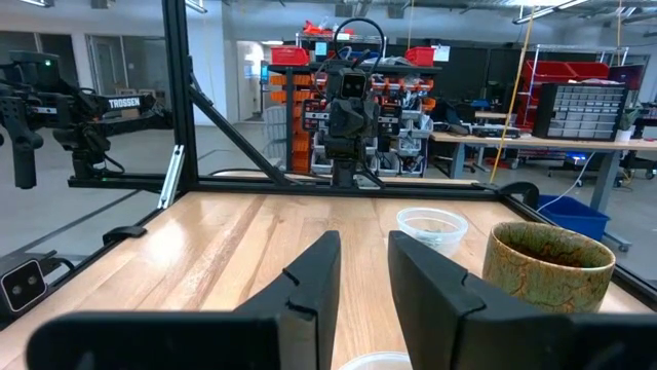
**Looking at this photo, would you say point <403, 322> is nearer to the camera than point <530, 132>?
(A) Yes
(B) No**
A

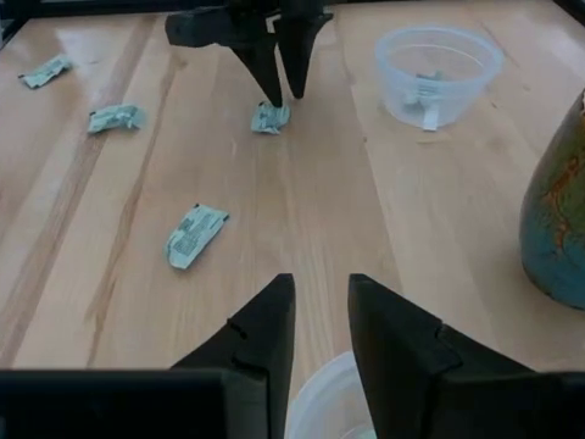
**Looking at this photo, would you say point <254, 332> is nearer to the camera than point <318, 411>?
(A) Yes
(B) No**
A

